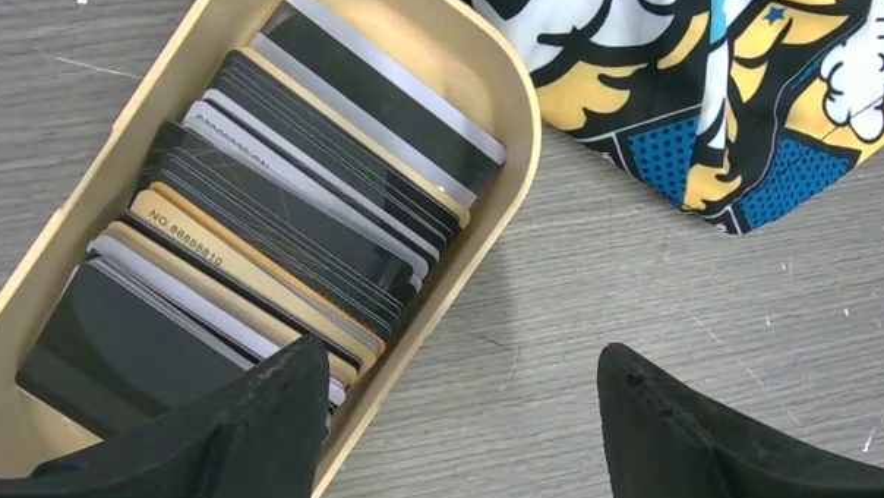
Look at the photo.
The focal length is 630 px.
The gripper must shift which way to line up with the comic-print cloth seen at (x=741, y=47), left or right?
Right.
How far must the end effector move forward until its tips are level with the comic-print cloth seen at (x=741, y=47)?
0.11 metres.
